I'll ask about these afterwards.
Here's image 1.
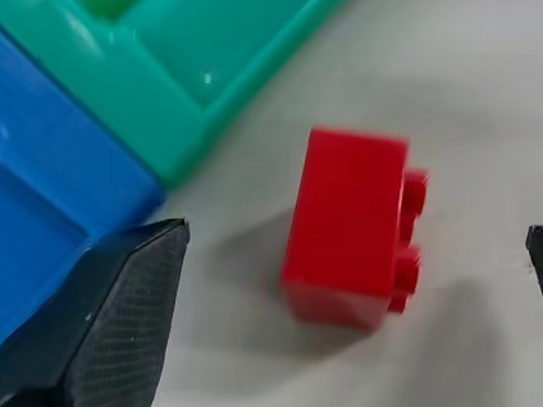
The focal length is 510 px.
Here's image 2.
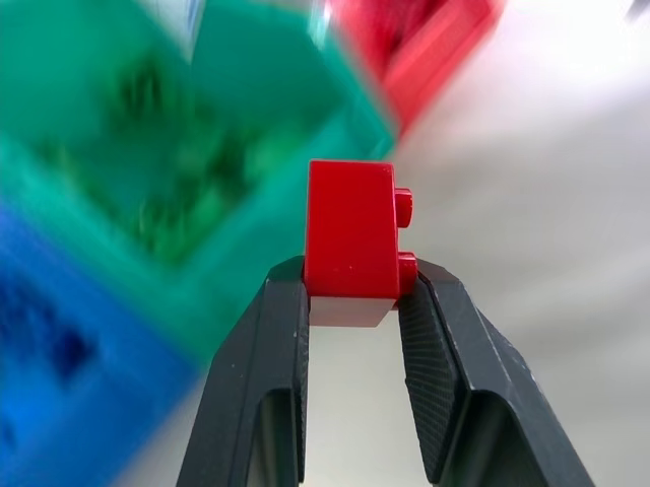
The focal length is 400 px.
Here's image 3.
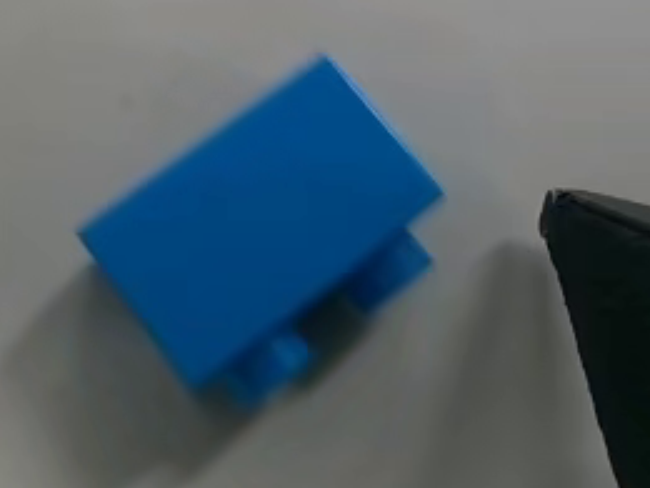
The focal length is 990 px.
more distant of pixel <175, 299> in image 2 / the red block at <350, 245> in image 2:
Pixel <175, 299> in image 2
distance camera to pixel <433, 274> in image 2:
8 cm
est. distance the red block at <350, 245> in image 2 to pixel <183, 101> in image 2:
18 cm
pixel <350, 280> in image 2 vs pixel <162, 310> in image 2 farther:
Pixel <162, 310> in image 2
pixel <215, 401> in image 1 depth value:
11 cm
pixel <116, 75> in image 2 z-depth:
22 cm
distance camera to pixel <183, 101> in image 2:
22 cm
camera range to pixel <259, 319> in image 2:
7 cm
